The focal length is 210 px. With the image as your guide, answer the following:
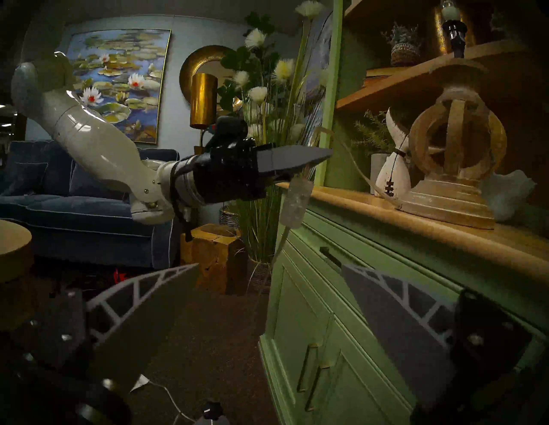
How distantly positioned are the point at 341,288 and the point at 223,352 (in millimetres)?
781

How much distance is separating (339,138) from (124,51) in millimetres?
2408

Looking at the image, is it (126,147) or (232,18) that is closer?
(126,147)

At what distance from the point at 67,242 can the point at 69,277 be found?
0.24 meters

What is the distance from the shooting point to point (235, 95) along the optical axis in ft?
5.71

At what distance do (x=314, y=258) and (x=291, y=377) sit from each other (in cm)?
42.2

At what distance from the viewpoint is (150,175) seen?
304 millimetres

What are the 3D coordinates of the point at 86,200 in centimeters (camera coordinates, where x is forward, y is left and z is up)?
(127.6, 127.8, 7.2)

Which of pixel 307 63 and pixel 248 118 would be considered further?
pixel 307 63

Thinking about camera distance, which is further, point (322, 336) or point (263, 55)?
point (263, 55)

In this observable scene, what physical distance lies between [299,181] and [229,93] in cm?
182.1

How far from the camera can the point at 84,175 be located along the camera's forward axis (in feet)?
4.92

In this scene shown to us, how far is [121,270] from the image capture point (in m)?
1.29

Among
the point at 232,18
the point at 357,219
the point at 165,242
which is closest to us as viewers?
the point at 357,219

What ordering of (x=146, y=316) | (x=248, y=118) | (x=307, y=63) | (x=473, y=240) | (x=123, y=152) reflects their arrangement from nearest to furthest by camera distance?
1. (x=146, y=316)
2. (x=473, y=240)
3. (x=123, y=152)
4. (x=248, y=118)
5. (x=307, y=63)

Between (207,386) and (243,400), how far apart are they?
149mm

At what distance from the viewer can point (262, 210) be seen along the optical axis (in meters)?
1.29

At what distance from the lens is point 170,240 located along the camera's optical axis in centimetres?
127.1

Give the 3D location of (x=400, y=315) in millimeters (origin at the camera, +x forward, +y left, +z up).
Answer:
(66, -45, -37)

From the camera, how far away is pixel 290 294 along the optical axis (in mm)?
668

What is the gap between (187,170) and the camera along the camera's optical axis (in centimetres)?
26.8

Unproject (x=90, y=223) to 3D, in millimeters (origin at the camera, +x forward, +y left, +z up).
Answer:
(1139, 1110, -76)

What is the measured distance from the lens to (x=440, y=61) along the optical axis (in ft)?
0.74
